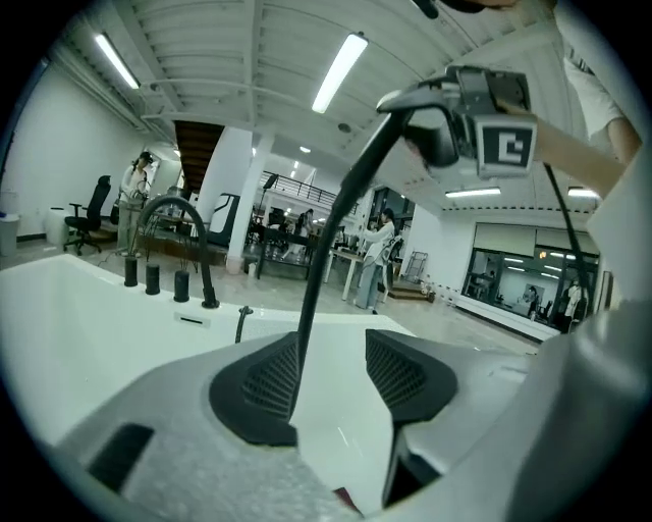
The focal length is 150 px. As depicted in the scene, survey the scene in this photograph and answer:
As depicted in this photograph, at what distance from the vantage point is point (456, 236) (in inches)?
153.59

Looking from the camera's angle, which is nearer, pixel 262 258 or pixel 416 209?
pixel 262 258

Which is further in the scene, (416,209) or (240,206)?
(416,209)

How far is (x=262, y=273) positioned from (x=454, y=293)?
507.2 centimetres

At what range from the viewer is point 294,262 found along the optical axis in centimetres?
271.4

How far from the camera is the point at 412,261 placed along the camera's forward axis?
5290mm

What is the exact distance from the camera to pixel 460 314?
3182 millimetres

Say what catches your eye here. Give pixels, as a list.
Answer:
- hose (326, 255)

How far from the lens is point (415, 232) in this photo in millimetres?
5344

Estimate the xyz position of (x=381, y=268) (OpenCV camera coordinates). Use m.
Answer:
(0.785, 0.154, 2.294)

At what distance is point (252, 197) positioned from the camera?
2369 mm

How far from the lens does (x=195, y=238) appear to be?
7.648 ft

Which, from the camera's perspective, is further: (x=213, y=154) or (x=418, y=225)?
(x=418, y=225)

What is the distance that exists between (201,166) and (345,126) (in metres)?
3.764

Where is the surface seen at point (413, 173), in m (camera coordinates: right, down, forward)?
(1.895, -1.947, 3.025)

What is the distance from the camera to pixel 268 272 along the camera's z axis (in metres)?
2.880

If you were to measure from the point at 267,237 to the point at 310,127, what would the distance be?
2.186 m

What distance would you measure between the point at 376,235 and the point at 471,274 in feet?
12.794
